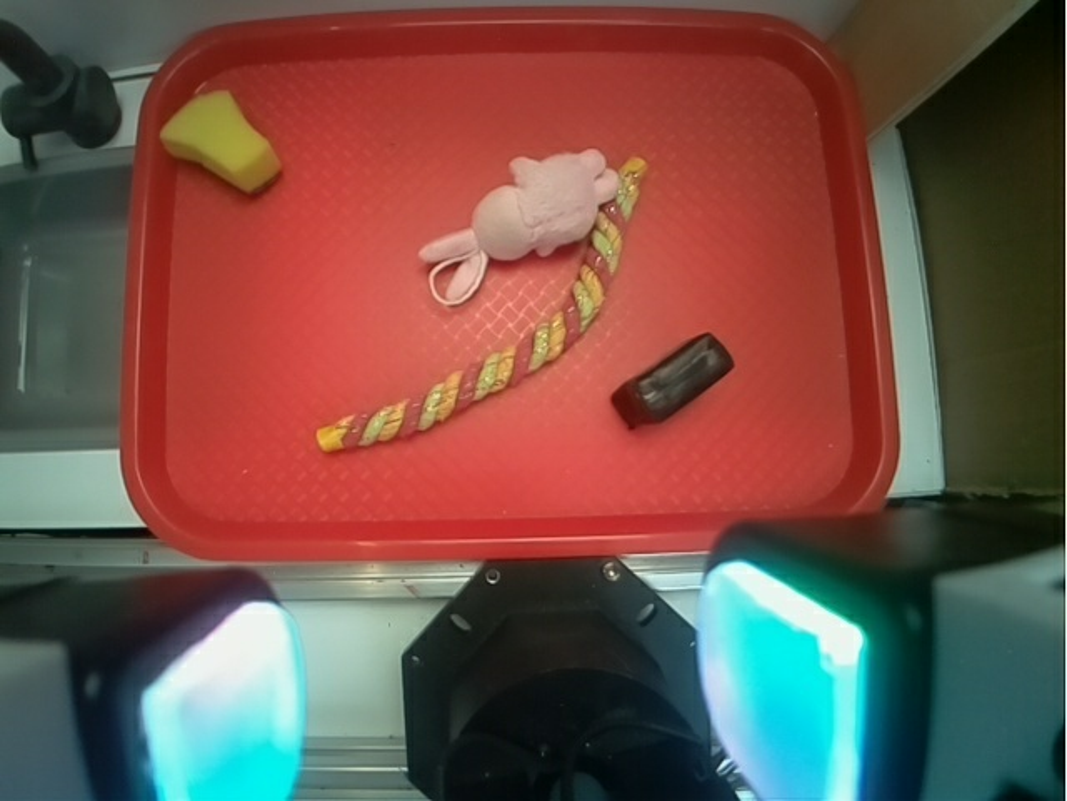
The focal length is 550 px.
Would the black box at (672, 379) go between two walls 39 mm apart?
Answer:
yes
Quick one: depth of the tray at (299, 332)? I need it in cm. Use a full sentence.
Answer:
The depth of the tray at (299, 332) is 29.6 cm.
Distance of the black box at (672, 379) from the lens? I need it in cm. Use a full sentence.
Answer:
Along the camera's viewing axis, the black box at (672, 379) is 25.5 cm out.
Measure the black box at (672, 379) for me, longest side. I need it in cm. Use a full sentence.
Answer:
Physically, the black box at (672, 379) is about 6.1 cm in length.
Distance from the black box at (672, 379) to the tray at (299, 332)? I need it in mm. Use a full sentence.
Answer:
The black box at (672, 379) lies at a distance from the tray at (299, 332) of about 196 mm.
